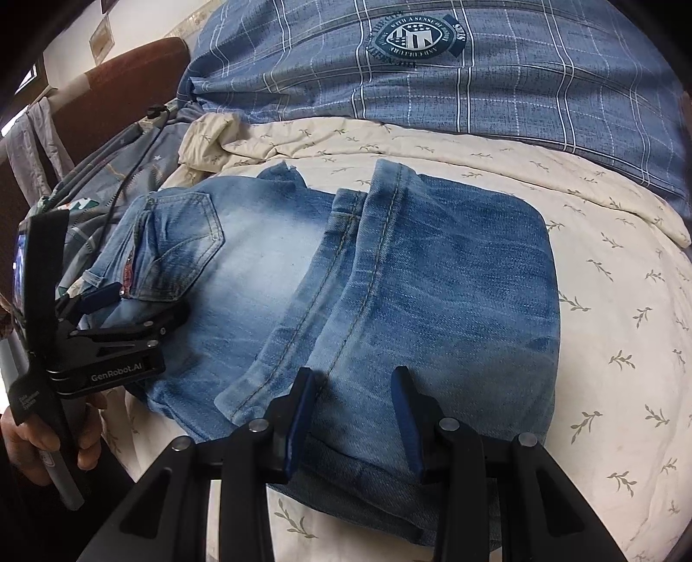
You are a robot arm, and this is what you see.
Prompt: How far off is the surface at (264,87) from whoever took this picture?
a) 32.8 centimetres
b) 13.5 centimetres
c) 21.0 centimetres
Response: a

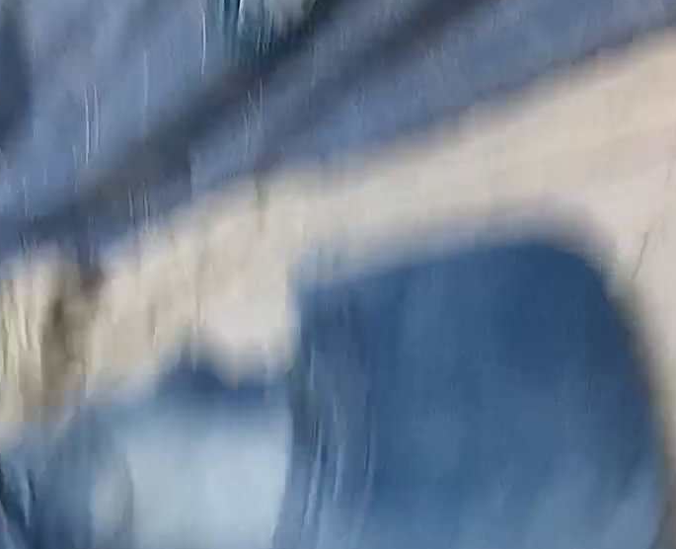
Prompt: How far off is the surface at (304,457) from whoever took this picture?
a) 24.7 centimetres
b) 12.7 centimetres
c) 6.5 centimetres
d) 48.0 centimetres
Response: a

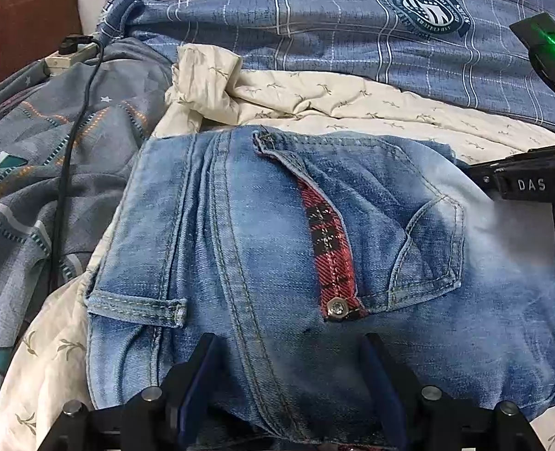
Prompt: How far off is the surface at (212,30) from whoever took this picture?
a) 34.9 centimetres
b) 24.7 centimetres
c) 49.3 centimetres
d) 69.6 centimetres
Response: a

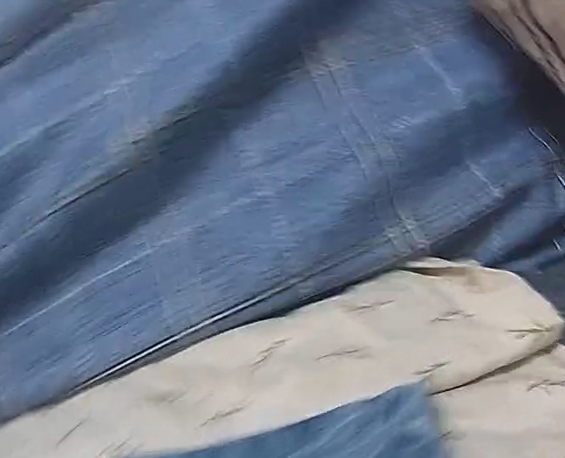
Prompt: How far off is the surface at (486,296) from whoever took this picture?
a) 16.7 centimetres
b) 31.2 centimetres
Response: b

